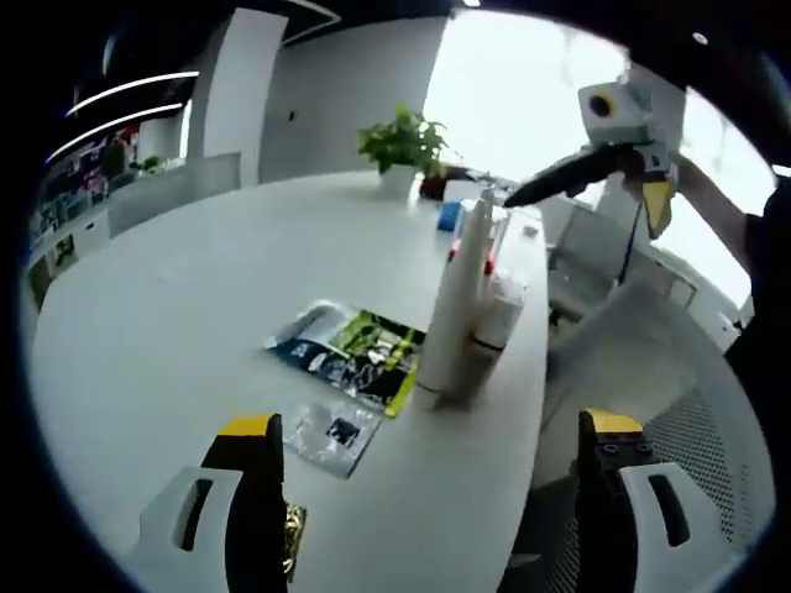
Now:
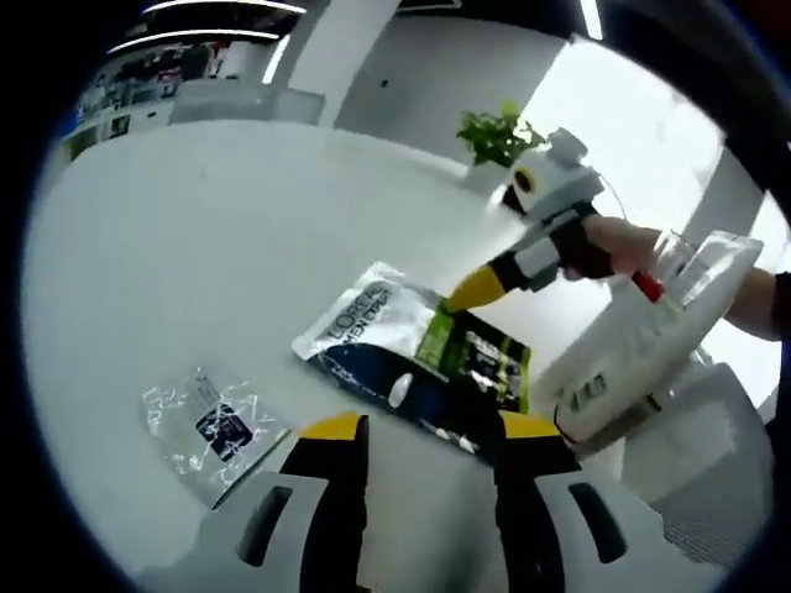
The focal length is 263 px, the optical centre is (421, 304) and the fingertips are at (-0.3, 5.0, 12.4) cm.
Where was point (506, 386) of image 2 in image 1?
[397, 360]
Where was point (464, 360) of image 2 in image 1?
[366, 345]
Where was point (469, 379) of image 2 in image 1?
[364, 356]
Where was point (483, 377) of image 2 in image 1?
[378, 354]
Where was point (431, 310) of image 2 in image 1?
[351, 318]
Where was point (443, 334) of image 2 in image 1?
[355, 331]
